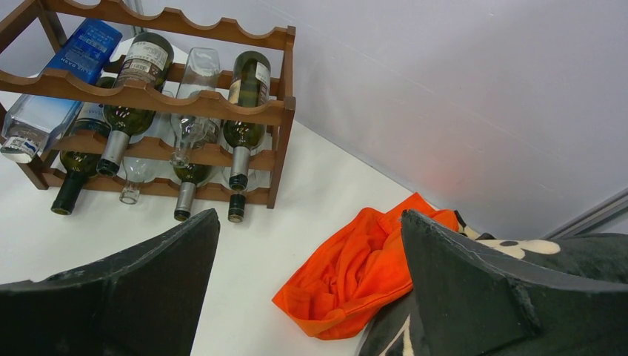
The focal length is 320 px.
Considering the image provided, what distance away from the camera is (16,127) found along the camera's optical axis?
16.58 inches

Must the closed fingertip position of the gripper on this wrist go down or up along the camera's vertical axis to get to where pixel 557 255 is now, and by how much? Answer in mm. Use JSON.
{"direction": "down", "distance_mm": 81}

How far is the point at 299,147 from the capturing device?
2.555ft

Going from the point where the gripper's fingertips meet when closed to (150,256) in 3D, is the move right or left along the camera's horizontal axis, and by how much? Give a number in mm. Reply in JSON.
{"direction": "left", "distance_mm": 43}

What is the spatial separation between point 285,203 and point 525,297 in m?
0.617

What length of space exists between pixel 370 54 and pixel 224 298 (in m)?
0.529

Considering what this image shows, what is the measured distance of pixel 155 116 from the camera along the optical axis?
21.57 inches

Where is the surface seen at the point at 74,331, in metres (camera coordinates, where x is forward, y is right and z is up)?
(0.060, -0.045, -0.029)

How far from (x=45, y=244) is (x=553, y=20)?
859 mm

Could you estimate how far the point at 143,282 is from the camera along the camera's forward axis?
0.271 feet

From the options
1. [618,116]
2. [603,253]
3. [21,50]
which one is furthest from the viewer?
[21,50]

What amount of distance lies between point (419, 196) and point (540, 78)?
33.6 cm

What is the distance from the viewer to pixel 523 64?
511 millimetres

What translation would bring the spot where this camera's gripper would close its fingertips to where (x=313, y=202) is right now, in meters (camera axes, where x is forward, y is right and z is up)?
(0.539, 0.005, -0.034)

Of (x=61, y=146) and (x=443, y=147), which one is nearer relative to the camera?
(x=61, y=146)

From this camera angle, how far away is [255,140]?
54.5 centimetres

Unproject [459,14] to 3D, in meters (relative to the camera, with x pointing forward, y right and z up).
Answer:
(0.515, 0.239, 0.267)

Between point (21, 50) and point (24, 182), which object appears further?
point (21, 50)

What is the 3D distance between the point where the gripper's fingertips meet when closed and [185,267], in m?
0.060

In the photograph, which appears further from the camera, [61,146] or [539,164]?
[539,164]

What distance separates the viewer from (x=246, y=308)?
1.735 feet

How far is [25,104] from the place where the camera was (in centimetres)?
43.3

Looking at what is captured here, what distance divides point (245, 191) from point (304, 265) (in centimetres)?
18.1

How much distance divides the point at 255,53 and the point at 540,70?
0.493m

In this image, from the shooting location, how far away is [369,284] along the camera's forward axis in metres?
0.516

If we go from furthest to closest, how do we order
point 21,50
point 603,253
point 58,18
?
point 21,50, point 58,18, point 603,253

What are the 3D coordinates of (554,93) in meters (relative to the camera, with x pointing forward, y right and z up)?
(0.510, 0.390, 0.138)
